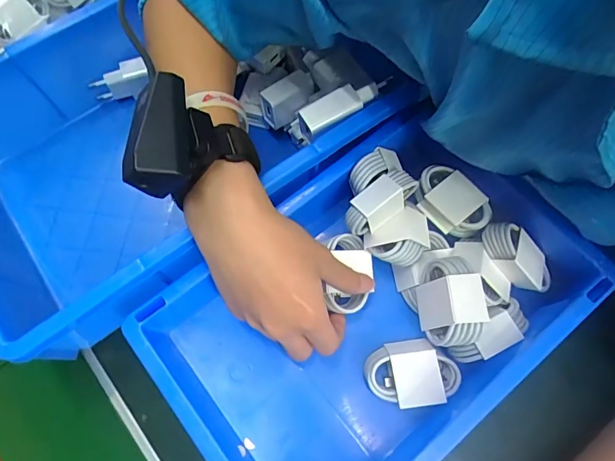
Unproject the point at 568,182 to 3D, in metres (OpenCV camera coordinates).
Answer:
(0.164, -0.030, 0.268)

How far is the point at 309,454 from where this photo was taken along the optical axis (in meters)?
0.324

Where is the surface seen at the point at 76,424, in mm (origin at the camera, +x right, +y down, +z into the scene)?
(-207, 173, 381)

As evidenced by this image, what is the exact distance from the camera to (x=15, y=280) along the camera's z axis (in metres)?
0.329

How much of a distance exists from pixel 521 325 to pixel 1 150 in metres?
0.493

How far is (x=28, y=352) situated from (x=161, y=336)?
3.56 inches

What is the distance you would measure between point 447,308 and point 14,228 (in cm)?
38.5

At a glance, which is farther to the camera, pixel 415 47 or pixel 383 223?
pixel 383 223

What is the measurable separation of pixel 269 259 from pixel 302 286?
0.031 meters

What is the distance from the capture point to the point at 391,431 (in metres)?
0.321

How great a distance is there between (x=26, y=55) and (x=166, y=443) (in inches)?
13.50

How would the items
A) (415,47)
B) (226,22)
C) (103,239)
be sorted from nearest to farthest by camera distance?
(415,47)
(226,22)
(103,239)

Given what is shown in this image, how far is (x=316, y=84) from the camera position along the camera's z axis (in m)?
0.393

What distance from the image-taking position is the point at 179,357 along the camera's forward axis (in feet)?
1.132

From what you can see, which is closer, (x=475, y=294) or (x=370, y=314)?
(x=475, y=294)

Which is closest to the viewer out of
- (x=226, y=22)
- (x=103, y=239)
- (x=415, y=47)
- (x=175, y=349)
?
(x=415, y=47)

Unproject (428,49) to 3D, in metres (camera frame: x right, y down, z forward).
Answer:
(0.069, -0.104, 0.244)

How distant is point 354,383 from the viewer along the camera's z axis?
1.115ft

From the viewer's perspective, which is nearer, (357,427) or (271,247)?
(271,247)

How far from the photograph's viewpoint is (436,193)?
34.9 centimetres

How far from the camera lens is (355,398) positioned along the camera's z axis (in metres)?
0.336

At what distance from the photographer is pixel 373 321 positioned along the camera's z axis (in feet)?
1.175

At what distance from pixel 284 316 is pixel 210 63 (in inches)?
7.89
